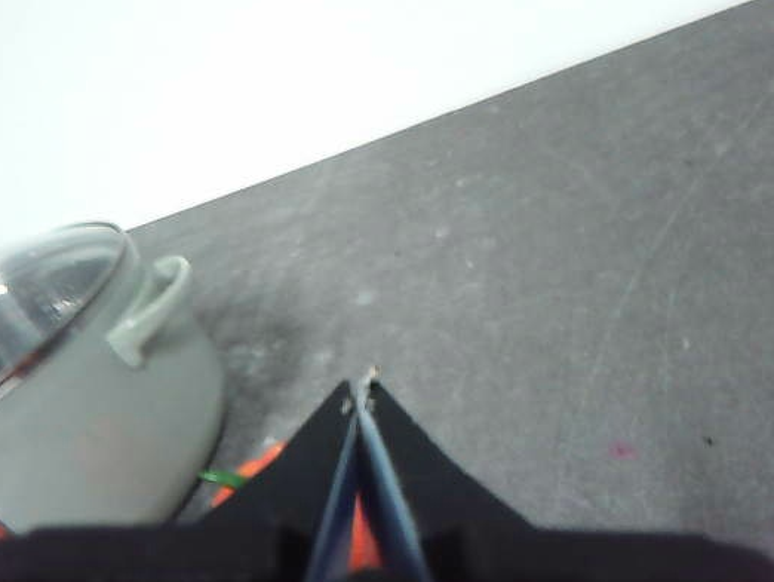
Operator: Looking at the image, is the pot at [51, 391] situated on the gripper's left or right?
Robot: Left, as far as I can tell.
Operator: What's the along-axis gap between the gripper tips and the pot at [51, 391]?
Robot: Around 16.7 centimeters to go.
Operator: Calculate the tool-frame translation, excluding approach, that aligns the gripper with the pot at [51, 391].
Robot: Go 14.8 centimeters left and 10.1 centimeters down.
